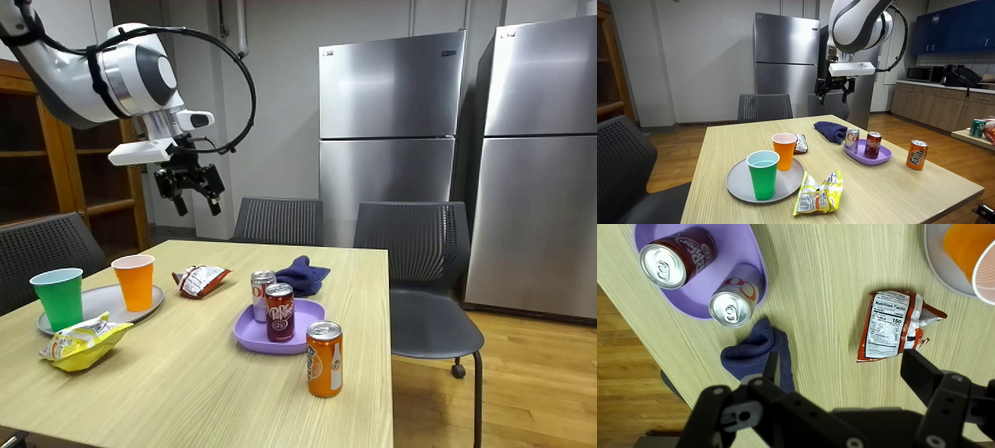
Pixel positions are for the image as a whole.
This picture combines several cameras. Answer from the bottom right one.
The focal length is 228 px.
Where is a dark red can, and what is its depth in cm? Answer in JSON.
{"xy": [680, 256], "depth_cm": 26.3}
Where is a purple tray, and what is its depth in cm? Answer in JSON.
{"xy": [737, 249], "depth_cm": 35.4}
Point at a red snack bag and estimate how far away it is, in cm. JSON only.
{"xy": [886, 327], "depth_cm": 35.9}
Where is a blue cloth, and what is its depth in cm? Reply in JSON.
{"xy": [749, 362], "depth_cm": 40.4}
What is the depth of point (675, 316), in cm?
43.9
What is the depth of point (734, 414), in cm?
11.1
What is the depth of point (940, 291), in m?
0.368
